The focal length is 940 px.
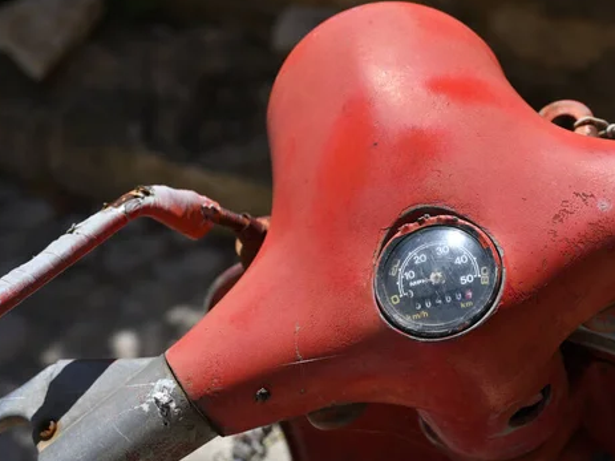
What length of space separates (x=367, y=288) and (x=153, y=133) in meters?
1.92

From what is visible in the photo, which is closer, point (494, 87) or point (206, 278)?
point (494, 87)

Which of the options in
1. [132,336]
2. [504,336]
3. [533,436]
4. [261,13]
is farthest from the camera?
[261,13]

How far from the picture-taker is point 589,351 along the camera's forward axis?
4.06ft

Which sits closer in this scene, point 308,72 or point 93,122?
point 308,72

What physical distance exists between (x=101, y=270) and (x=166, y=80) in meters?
0.61

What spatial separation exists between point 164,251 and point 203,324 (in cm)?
170

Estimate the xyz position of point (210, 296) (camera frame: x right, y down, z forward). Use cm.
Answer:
(-13, 9, 130)

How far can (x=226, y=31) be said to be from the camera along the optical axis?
3.05 meters

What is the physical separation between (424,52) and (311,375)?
0.38 meters

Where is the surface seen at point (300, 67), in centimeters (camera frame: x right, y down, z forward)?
(-1, -19, 112)

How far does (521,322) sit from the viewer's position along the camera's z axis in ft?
3.12

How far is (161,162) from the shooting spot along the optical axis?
2722 mm

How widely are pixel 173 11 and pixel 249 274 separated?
88.6 inches

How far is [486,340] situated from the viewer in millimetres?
947

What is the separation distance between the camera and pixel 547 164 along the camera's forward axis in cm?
97

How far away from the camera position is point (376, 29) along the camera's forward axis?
3.57ft

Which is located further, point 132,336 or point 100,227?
point 132,336

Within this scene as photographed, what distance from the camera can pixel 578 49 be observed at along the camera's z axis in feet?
8.33

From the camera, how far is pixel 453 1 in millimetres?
2650

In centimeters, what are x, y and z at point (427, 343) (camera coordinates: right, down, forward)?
(12, 11, 95)

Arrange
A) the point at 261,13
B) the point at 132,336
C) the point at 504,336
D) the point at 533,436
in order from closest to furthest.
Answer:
the point at 504,336 → the point at 533,436 → the point at 132,336 → the point at 261,13

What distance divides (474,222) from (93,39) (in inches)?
91.1
